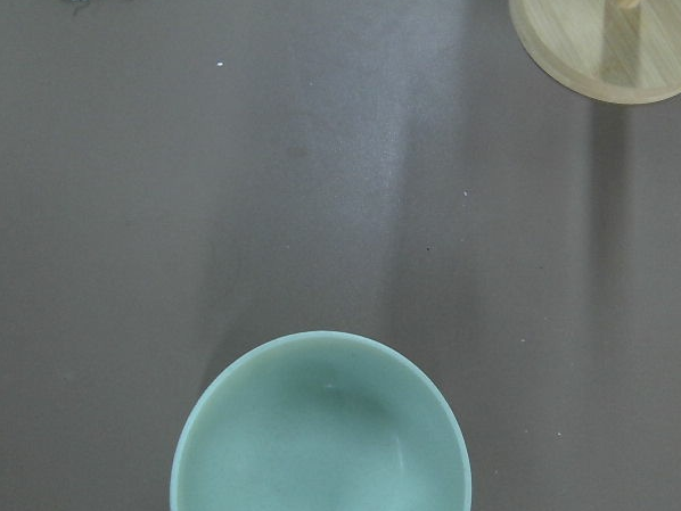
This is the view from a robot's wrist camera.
sensor-to-pixel (x=1, y=9) distance: 355 mm.
camera-to-pixel (x=41, y=32) distance: 352 mm.
pixel (x=581, y=133) camera range: 345 mm.
range to pixel (x=585, y=143): 344 mm.
range pixel (x=41, y=32) to pixel (x=354, y=203): 239 mm.
pixel (x=84, y=307) z-depth: 307 mm.
